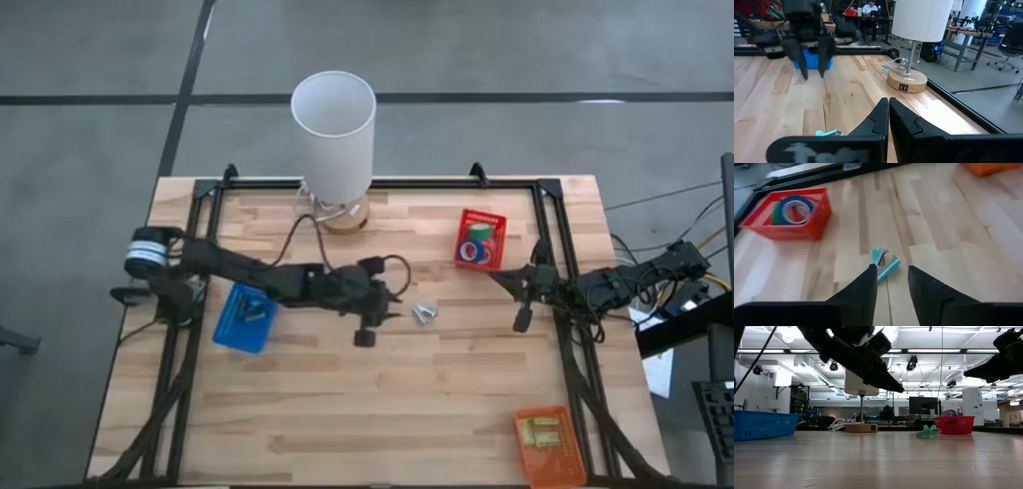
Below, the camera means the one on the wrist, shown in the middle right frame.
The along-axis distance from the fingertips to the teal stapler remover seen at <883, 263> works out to 4.5 in.
